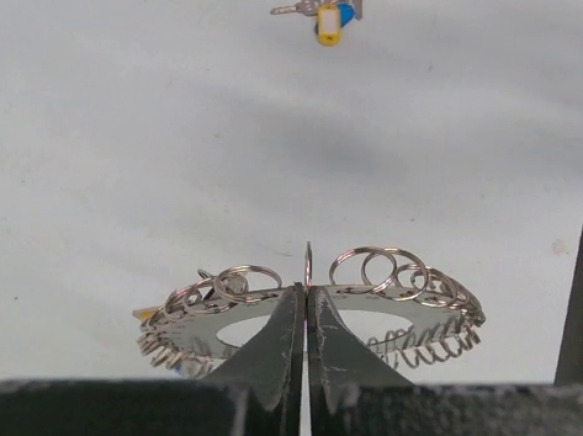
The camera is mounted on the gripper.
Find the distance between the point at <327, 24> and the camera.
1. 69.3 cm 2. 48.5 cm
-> 2.
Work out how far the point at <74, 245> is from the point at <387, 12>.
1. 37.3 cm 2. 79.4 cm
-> 1.
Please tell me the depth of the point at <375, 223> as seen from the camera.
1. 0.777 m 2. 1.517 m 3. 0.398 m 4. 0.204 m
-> 3.
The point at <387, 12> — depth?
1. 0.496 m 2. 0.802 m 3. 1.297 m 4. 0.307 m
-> 1.
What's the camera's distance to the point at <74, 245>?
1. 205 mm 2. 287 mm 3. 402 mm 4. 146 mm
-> 3.
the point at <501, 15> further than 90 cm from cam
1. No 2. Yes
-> 1.
